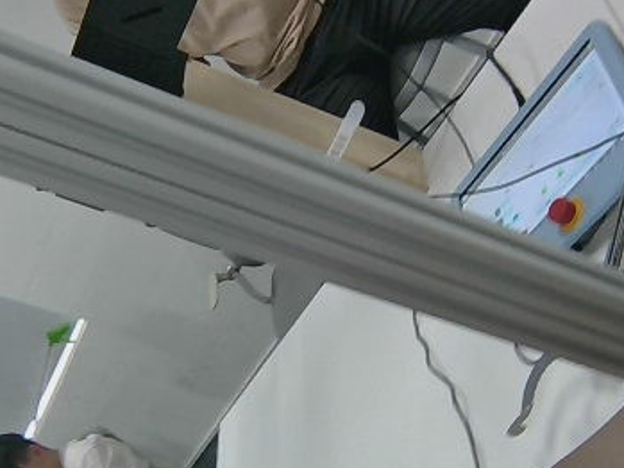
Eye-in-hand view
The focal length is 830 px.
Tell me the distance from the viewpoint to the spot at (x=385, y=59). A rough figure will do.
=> 157cm
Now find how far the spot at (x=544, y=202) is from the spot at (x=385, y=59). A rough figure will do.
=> 72cm
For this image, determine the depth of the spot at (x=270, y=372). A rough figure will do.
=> 162cm
